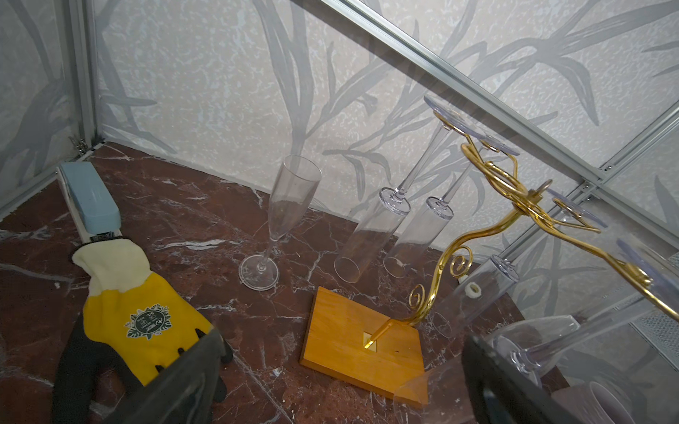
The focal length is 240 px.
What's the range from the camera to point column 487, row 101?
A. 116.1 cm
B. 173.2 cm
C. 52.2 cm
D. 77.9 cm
C. 52.2 cm
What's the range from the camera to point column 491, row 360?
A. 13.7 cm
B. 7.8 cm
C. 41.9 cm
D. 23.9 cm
B. 7.8 cm
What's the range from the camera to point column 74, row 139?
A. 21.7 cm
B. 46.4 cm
B. 46.4 cm
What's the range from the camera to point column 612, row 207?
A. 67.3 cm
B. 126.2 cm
A. 67.3 cm
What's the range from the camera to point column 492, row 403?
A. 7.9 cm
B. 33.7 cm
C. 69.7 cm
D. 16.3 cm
A. 7.9 cm
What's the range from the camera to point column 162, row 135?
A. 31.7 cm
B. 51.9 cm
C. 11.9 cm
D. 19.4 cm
B. 51.9 cm
